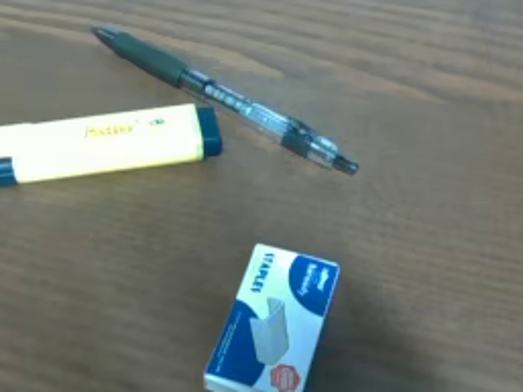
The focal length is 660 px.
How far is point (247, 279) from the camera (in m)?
0.225
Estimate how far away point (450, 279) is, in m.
0.244
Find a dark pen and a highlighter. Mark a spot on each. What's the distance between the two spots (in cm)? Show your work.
Dark pen: at (298, 137), depth ≈ 27.9 cm
Highlighter: at (23, 153), depth ≈ 25.9 cm
Offset across the image ≈ 11.0 cm
Depth offset = 27.9 − 25.9 = 2.0 cm
Total distance = √(offset across the image² + depth offset²) = √(11.0² + 2.0²) = 11.2 cm
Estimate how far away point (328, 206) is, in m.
0.264
